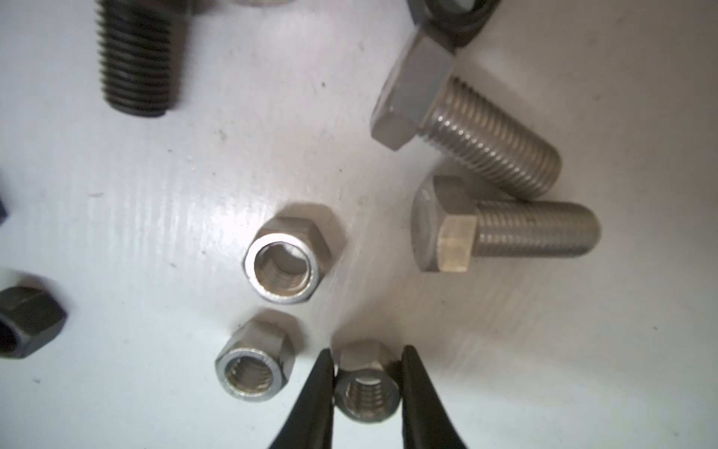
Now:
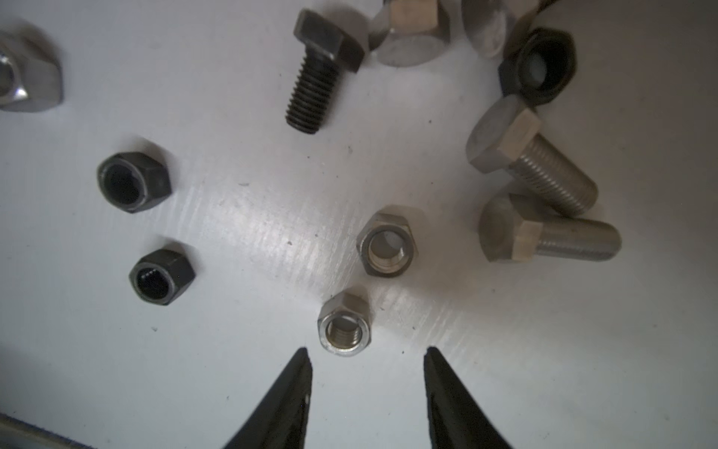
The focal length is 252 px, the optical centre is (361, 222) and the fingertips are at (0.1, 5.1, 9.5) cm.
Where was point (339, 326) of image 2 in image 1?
[246, 364]
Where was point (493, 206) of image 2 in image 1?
[420, 194]
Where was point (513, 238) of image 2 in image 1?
[437, 241]
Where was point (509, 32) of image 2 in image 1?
out of view
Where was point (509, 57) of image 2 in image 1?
out of view
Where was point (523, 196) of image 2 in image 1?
[455, 179]
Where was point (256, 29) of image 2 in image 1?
out of view
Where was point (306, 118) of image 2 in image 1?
[137, 96]
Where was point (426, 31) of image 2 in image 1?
out of view
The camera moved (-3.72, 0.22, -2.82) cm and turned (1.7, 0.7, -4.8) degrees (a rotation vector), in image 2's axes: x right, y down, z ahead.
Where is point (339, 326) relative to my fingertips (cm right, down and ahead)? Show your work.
In image 1: (246, 364)
Lens distortion: small
With the camera's turn undone = (246, 364) rotated by (-1.7, -0.7, 4.8) degrees = (228, 364)
Disparity in x = 228 - 339 = -111 px
Pixels from centre = 228 - 361 = -133 px
Depth = (focal length × move right - pixels from centre × move ahead) / disparity = (252 × (-3.72) - (-133) × (-2.82)) / (-111) = (-937.44 - 375.06) / (-111) = -1312.5 / (-111) = 11.8 cm
Right of the camera ≈ -1.0 cm
Down from the camera ≈ 4.5 cm
Offset = (right, down, depth) - fingertips = (-1.0, 4.5, 11.8) - (0.1, 5.1, 9.5) = (-1.1, -0.6, 2.3) cm
If I closed now, would that point be between the fingertips? no
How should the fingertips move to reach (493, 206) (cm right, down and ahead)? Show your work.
In image 1: (420, 194)
Lens distortion: small
With the camera's turn undone = (420, 194) rotated by (-1.7, -0.7, 4.8) degrees = (418, 206)
Disparity in x = 418 - 493 = -75 px
Pixels from centre = 418 - 361 = 57 px
Depth = (focal length × move right - pixels from centre × move ahead) / disparity = (252 × (-3.72) - 57 × (-2.82)) / (-75) = (-937.44 - (-160.74)) / (-75) = -776.7 / (-75) = 10.4 cm
Right of the camera = (x - centre x) × depth / focal length = (493 - 361) × 10.4 / 252 = 5.4 cm
Down from the camera = (y - centre y) × depth / focal length = (206 - 222) × 10.4 / 252 = -0.7 cm
Offset = (right, down, depth) - fingertips = (5.4, -0.7, 10.4) - (0.1, 5.1, 9.5) = (5.3, -5.8, 0.9) cm
If I closed now, would that point be between the fingertips? no
